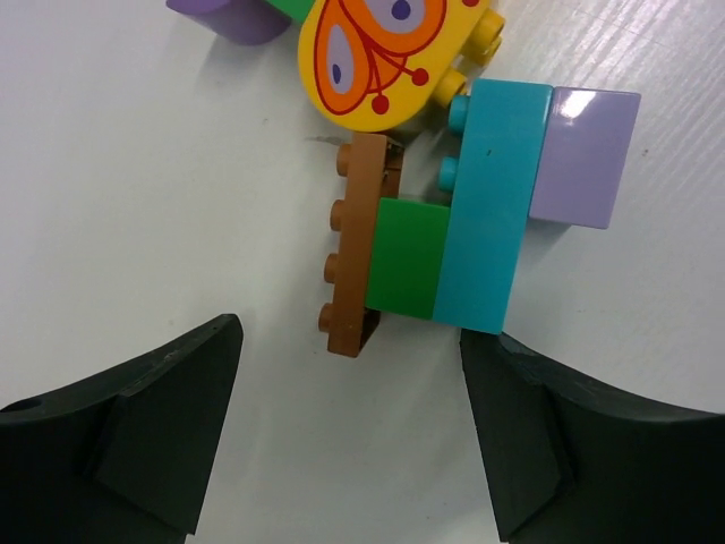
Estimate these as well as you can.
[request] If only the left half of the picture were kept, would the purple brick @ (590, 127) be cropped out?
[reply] yes
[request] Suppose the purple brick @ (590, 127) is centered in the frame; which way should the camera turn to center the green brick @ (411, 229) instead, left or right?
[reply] left
